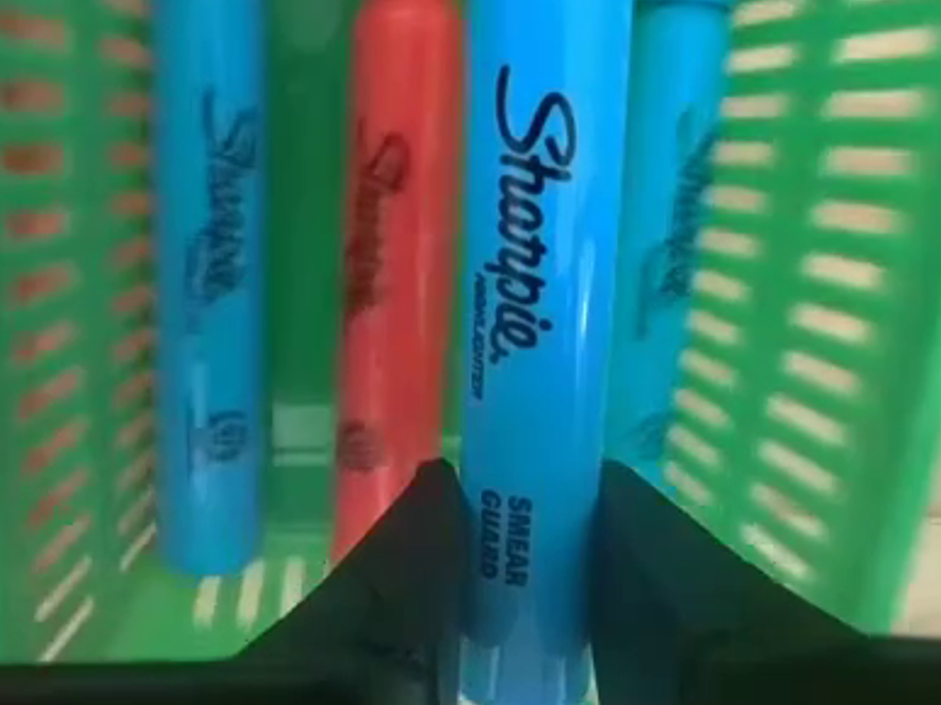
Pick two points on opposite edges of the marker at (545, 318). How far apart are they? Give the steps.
Actual span ≈ 1.6 cm
Opposite edges: (464, 317), (612, 320)
Span in the image = √((612 − 464)² + (320 − 317)²) = 148 px
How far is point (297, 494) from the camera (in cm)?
14.4
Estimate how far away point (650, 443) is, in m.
0.14
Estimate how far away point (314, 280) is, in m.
0.14
